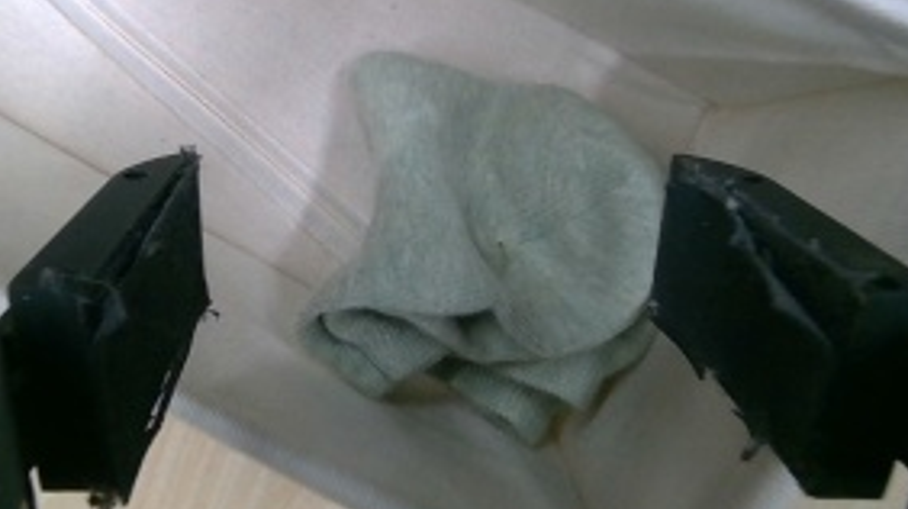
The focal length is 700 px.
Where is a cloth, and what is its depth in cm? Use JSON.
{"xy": [487, 297], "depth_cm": 14.3}
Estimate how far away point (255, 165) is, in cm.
20.4
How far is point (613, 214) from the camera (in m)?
0.143
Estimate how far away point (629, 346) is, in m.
0.145
